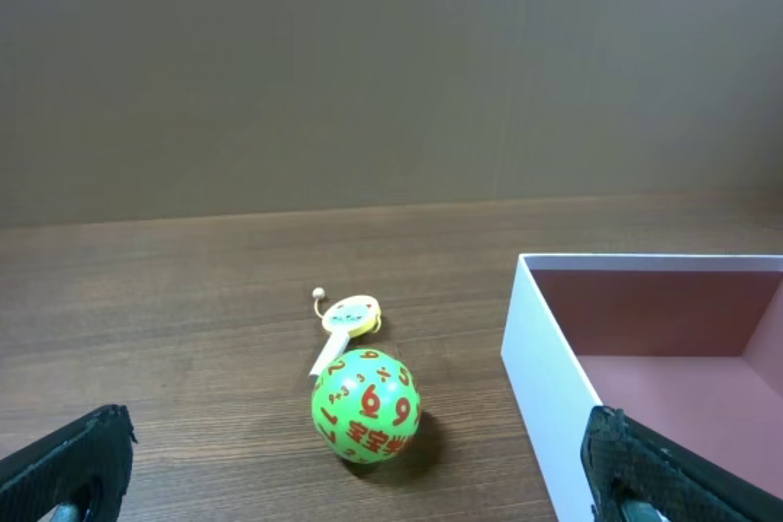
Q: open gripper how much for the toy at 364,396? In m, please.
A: Just about 0.061 metres.
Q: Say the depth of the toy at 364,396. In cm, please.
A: That's 25.7 centimetres.
